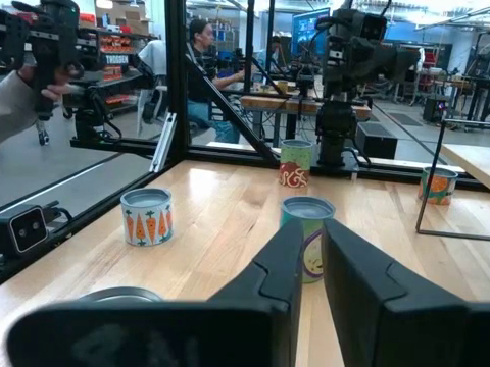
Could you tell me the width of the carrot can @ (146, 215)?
I'd estimate 5.9 cm.
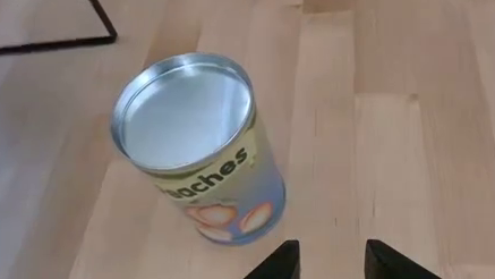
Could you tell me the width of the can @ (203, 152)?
I'd estimate 5.9 cm.
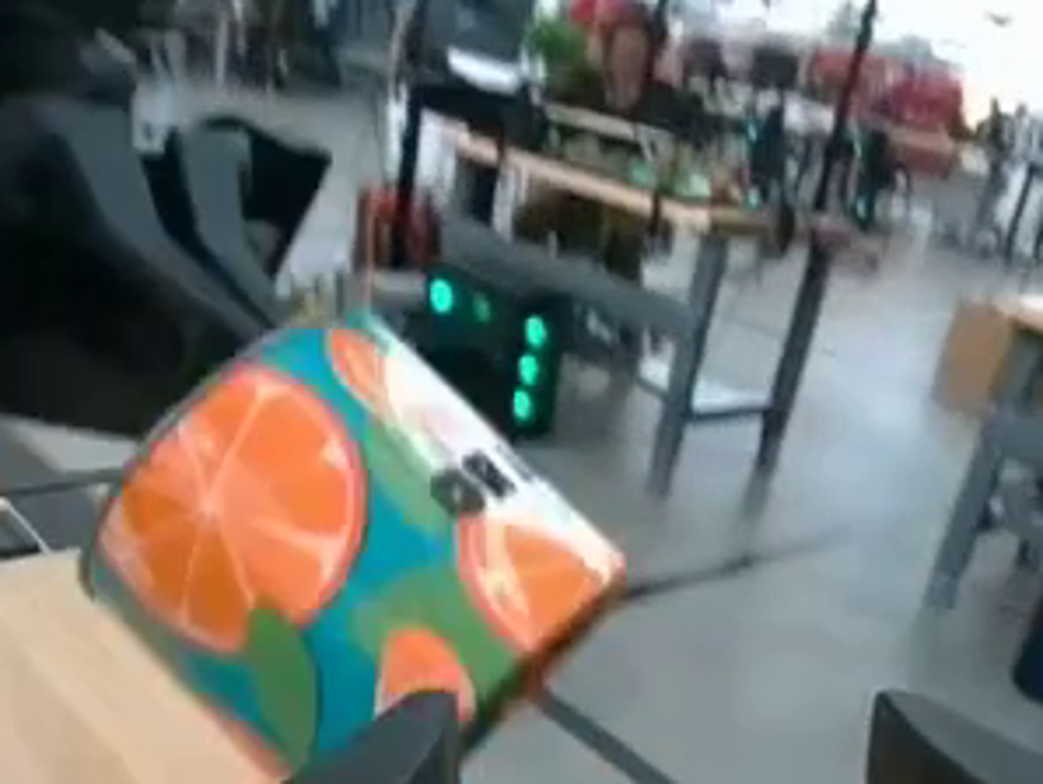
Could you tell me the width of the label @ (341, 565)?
I'd estimate 5.9 cm.
